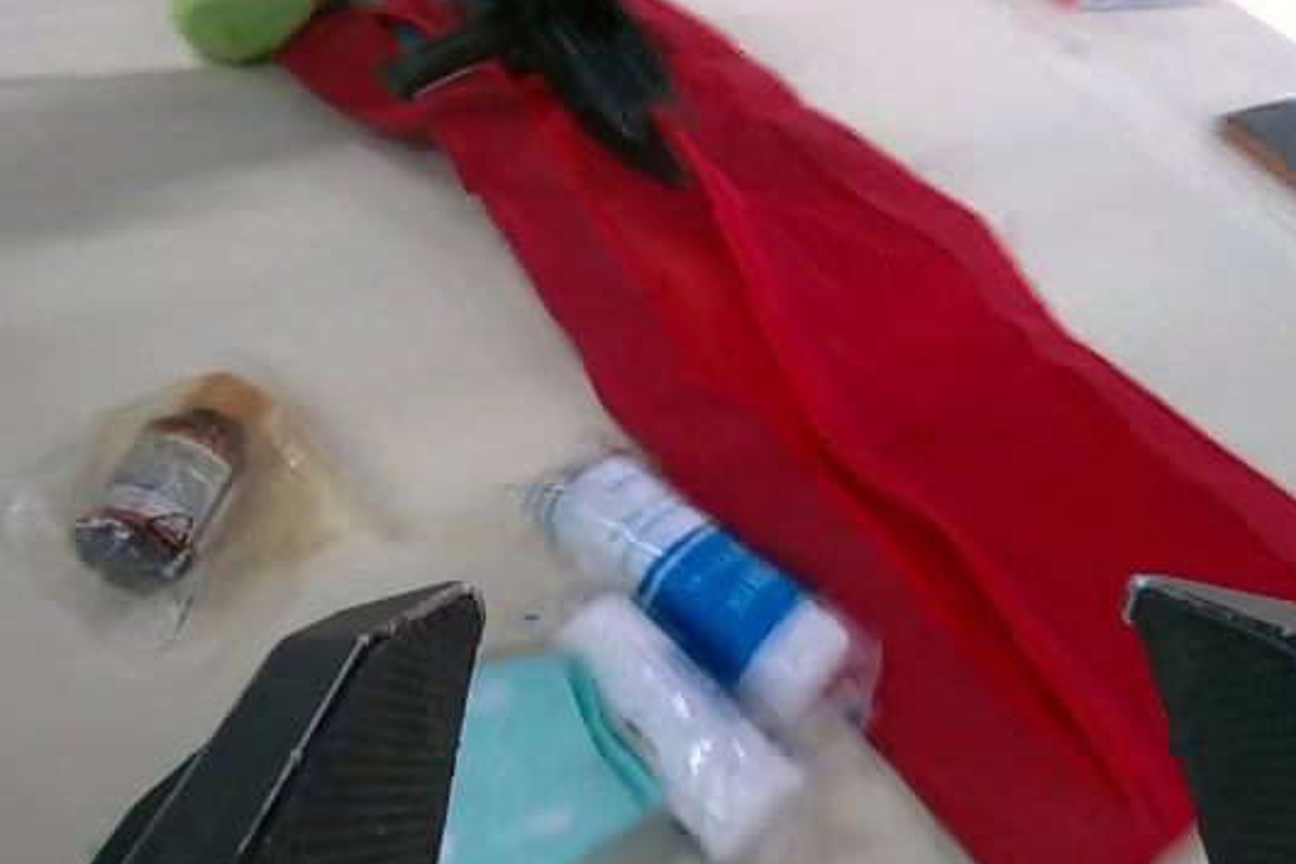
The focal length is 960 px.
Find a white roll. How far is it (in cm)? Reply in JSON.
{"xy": [730, 782], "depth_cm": 21.4}
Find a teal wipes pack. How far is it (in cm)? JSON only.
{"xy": [550, 787], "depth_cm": 20.1}
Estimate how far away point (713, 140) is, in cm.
38.4
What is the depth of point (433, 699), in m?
0.088
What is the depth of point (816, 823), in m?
0.229
